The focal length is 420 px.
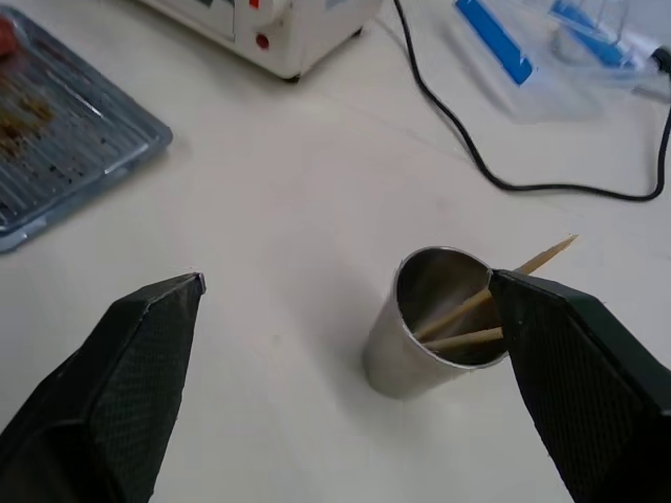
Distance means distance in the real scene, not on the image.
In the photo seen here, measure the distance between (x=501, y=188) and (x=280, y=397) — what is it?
0.813 feet

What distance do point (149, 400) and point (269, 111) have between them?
29.4 cm

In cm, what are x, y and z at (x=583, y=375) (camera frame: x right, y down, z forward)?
(4.1, 2.0, 6.6)

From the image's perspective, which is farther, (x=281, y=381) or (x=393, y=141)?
(x=393, y=141)

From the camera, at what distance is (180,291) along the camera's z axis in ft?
0.287

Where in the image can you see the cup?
(420, 335)

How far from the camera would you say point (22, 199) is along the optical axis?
9.08 inches

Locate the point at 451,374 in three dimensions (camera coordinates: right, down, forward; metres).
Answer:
(0.050, 0.051, 0.169)

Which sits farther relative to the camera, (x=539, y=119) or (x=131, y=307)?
(x=539, y=119)

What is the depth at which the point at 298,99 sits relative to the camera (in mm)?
348

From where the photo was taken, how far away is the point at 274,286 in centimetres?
24.3

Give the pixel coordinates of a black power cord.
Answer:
(493, 178)

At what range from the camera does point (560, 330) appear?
73mm

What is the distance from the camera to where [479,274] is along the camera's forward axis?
0.600 ft

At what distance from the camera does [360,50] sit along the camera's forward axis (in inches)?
16.34

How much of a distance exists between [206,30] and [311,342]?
25.9 centimetres

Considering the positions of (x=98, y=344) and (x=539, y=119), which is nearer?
(x=98, y=344)

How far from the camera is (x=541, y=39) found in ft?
1.650

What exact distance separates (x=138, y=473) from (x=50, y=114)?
28.5 cm
